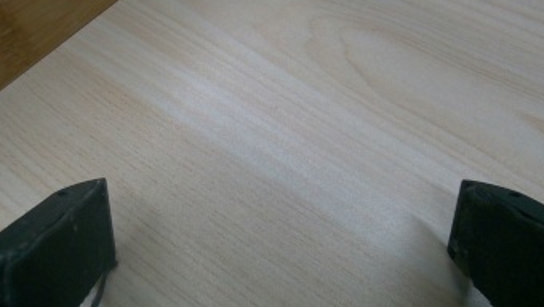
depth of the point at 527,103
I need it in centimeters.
14.3 cm
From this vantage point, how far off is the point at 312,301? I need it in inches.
4.1 in
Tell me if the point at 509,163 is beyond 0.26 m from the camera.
nope
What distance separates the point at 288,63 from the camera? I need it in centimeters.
15.1 cm
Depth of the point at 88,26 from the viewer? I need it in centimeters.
15.9 cm
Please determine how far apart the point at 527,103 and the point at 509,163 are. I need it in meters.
0.030 m
